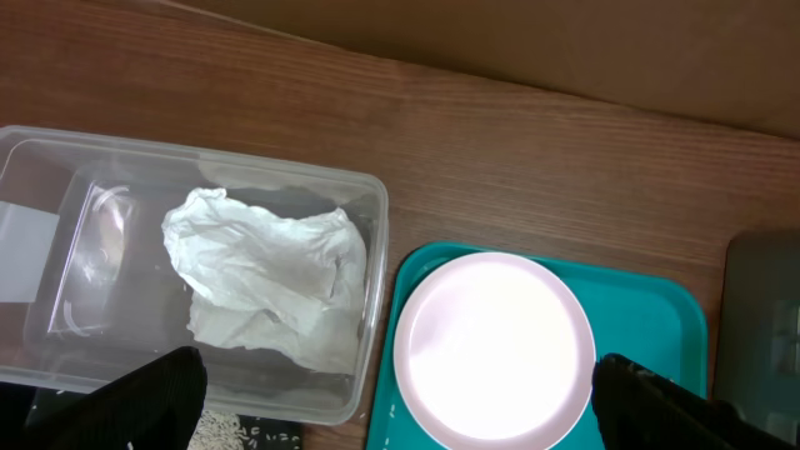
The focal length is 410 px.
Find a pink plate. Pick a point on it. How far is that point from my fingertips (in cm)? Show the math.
Where the fingertips would meet: pixel (396, 370), depth ≈ 9.5 cm
Pink plate: pixel (495, 341), depth ≈ 39.4 cm
Forward = object depth - fingertip depth = 39.4 - 9.5 = 29.9 cm
Right of the fingertips ≈ 9.3 cm
Down from the fingertips ≈ 7.8 cm
Total distance = √(forward² + right² + down²) = √(29.9² + 9.3² + 7.8²) = 32.3 cm
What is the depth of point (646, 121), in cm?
44.7
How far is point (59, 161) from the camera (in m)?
0.359
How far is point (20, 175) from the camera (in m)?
0.335
